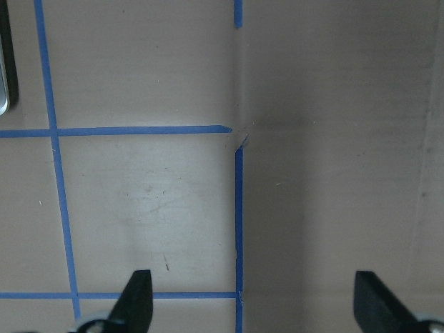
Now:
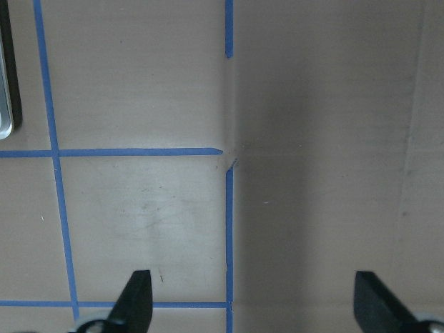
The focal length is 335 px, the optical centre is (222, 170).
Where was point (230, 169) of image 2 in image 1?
[240, 148]
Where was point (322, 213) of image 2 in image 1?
[336, 194]
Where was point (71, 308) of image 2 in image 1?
[70, 300]
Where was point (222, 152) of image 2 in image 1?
[231, 130]
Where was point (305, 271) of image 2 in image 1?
[319, 257]
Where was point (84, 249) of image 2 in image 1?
[84, 236]
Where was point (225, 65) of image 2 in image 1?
[234, 36]
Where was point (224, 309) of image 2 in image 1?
[233, 300]
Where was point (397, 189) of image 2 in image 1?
[416, 168]
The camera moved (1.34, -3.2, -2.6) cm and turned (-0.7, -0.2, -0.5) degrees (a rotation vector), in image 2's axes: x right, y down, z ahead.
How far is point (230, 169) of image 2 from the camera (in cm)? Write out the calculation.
Same point in image 1: (240, 148)
Lens distortion: small
Corrected for the turn = (240, 148) rotated by (0.7, 0.2, 0.5) degrees = (241, 144)
Parallax in y = 144 - 169 = -25 px
Pixels from centre = 144 - 170 = -26 px
Depth = (focal length × move down - pixels from centre × move ahead) / parallax = (335 × (-3.2) - (-26) × (-2.6)) / (-25) = (-1072 - 67.6) / (-25) = -1139.6 / (-25) = 45.6 cm
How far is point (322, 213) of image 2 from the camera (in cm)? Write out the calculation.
Same point in image 1: (336, 194)
Lens distortion: small
Corrected for the turn = (336, 194) rotated by (0.7, 0.2, 0.5) degrees = (337, 191)
Parallax in y = 191 - 213 = -22 px
Pixels from centre = 191 - 170 = 21 px
Depth = (focal length × move down - pixels from centre × move ahead) / parallax = (335 × (-3.2) - 21 × (-2.6)) / (-22) = (-1072 - (-54.6)) / (-22) = -1017.4 / (-22) = 46.2 cm
